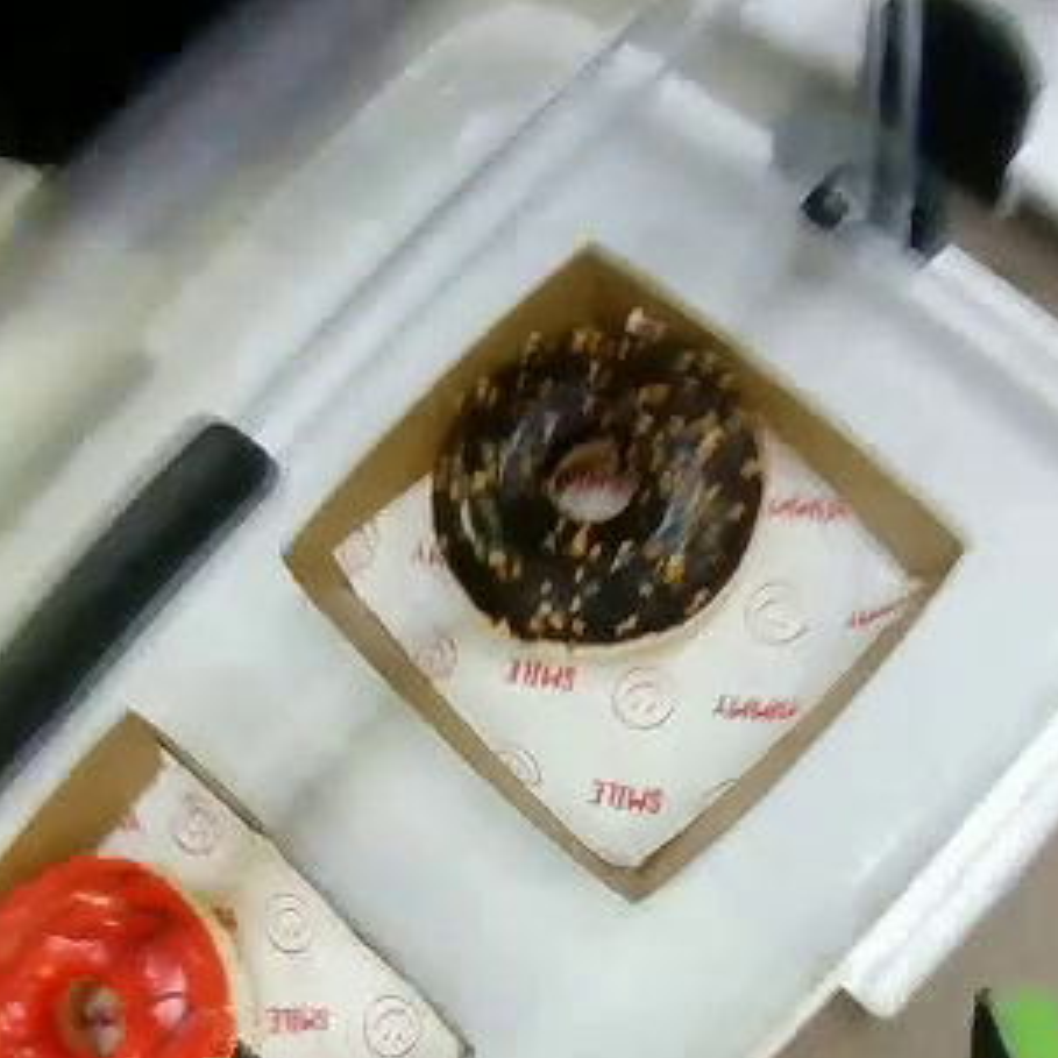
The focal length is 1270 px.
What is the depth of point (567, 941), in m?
0.341
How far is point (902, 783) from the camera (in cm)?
32.9
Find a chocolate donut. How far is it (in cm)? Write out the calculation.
Pixel: (637, 403)
Edge pixels: (436, 517), (757, 453)
Size in the image = √((757 − 436)² + (517 − 453)²) = 327 px
True size ≈ 9.0 cm
Distance from the camera = focal length × true size ÷ size in the image = 1270 × 9.0 ÷ 327 = 35.0 cm
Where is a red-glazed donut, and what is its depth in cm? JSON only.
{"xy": [92, 996], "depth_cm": 34.5}
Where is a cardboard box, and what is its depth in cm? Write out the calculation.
Pixel: (591, 291)
Edge pixels: (420, 393), (814, 738)
Size in the image = √((814 − 420)² + (738 − 393)²) = 524 px
True size ≈ 14.5 cm
Distance from the camera = focal length × true size ÷ size in the image = 1270 × 14.5 ÷ 524 = 35.1 cm
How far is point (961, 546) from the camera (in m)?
0.323
